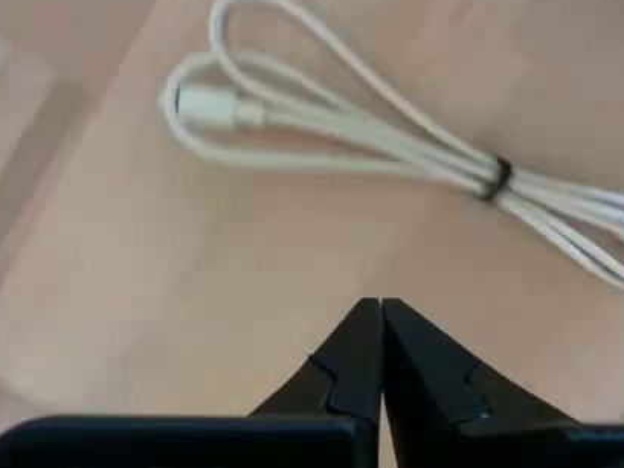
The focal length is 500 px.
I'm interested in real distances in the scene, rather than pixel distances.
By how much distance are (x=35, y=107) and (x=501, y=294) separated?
0.497 ft

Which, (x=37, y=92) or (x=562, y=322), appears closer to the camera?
(x=37, y=92)

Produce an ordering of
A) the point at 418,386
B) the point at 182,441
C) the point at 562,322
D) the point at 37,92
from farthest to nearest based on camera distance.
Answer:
1. the point at 562,322
2. the point at 37,92
3. the point at 418,386
4. the point at 182,441

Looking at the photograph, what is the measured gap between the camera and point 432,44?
13.4 centimetres

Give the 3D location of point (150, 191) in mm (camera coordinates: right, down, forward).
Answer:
(-48, -13, 149)

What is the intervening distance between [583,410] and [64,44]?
20.5cm

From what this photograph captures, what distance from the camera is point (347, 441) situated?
35mm

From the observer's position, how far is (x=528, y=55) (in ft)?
0.442

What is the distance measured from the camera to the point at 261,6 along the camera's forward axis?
0.132 m

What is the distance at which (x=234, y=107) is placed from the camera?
0.457 feet

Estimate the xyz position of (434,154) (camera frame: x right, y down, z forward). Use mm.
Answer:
(36, -23, 143)

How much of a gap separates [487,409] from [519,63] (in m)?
0.109

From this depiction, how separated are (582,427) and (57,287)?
16.1 centimetres

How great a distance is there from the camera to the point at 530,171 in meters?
0.146

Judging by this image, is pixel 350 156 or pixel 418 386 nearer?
pixel 418 386

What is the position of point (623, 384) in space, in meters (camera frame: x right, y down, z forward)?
(0.110, 0.054, 0.170)

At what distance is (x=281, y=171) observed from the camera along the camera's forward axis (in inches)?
5.78

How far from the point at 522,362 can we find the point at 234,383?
0.327 feet

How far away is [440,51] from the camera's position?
0.135 m

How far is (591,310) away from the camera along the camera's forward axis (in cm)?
16.0

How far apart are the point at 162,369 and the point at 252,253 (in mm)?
53

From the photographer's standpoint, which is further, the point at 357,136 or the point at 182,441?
the point at 357,136

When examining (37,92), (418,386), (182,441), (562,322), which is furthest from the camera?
(562,322)
